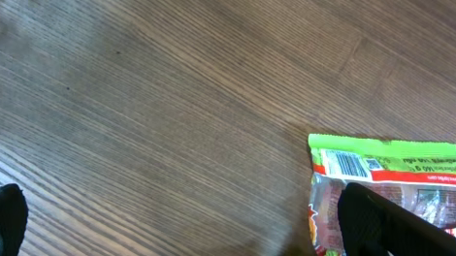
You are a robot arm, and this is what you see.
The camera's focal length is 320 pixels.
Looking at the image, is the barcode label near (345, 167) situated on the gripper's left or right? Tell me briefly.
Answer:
Hmm, right.
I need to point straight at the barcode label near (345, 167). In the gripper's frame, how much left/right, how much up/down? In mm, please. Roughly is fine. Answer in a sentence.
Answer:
Shift 132 mm to the right and 96 mm down.
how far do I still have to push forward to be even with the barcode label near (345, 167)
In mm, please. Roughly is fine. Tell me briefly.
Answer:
131 mm along the approach axis.
